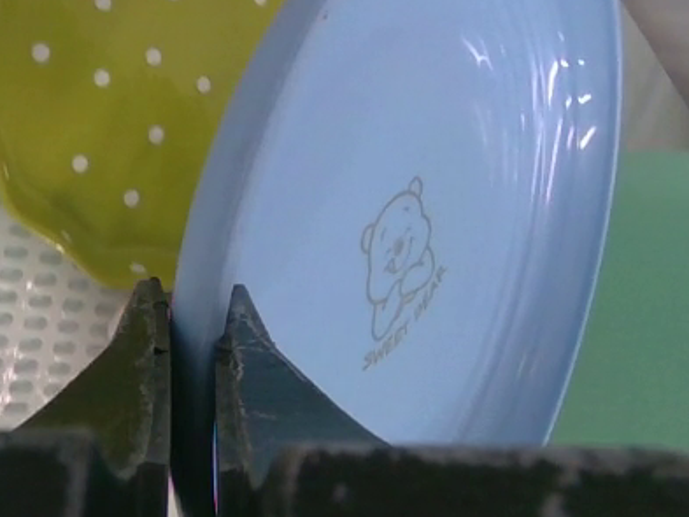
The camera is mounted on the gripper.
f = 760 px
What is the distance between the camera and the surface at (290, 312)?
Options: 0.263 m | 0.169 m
0.169 m
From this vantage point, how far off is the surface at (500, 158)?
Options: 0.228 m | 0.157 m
0.228 m
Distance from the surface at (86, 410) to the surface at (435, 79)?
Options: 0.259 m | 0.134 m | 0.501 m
0.134 m
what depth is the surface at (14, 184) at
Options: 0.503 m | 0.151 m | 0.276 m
0.276 m
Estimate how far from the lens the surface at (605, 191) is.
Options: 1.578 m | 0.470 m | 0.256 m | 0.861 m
0.256 m
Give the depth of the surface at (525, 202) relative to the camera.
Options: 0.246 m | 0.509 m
0.246 m
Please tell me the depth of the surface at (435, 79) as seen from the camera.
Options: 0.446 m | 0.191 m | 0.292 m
0.191 m
